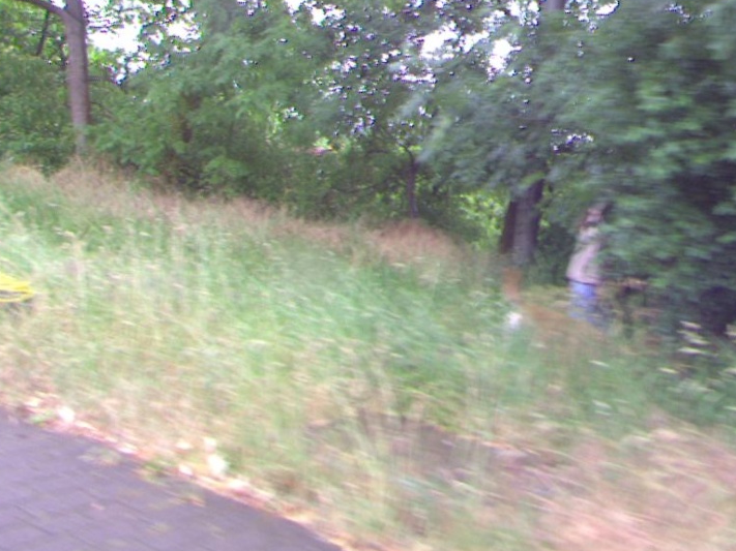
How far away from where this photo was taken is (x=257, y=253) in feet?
40.4

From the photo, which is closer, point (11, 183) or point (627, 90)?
point (627, 90)

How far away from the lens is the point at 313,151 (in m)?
14.1

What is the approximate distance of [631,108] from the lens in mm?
5330

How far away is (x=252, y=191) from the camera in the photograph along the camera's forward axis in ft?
53.3

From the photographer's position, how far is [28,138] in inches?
636

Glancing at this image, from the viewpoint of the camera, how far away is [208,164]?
17598mm

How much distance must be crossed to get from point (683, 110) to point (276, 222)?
9418 millimetres

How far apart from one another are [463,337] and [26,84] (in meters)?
12.2

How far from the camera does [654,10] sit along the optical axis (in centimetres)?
505

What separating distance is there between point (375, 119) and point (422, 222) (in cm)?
208

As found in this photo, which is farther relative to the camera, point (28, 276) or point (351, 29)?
point (351, 29)

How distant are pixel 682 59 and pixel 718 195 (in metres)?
0.87

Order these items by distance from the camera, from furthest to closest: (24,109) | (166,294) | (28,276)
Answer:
(24,109) > (166,294) > (28,276)

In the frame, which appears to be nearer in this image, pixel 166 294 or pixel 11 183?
pixel 166 294

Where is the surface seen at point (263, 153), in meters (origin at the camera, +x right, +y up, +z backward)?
(-1.60, 1.89, -16.68)

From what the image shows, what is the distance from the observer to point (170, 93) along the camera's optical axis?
549 inches

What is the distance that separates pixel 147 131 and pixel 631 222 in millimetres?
11112

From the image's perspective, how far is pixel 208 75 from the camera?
550 inches

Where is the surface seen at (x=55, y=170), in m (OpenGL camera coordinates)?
(-4.64, 1.59, -16.44)

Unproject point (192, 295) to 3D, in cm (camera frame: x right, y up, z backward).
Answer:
(-103, -10, -649)

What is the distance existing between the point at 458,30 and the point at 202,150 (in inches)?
196

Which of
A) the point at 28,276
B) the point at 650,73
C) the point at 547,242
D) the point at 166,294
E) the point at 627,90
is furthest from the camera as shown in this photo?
the point at 547,242
